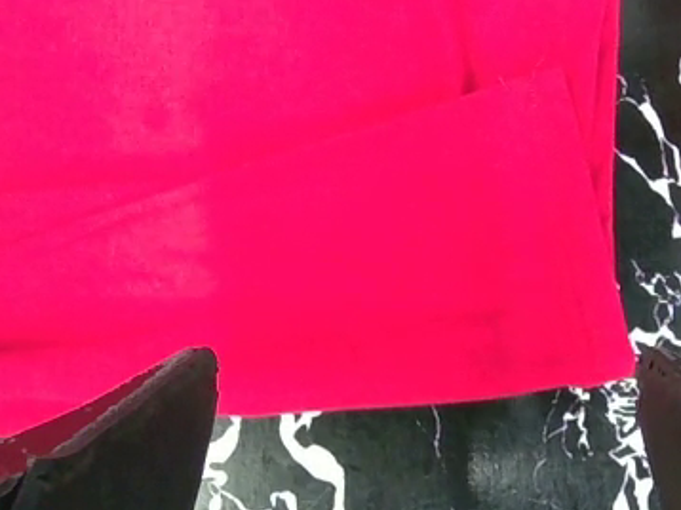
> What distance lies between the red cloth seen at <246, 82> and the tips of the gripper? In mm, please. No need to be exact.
Straight-line range from the fingertips to the red cloth seen at <246, 82>: 218 mm.
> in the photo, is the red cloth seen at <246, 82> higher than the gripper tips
Yes.
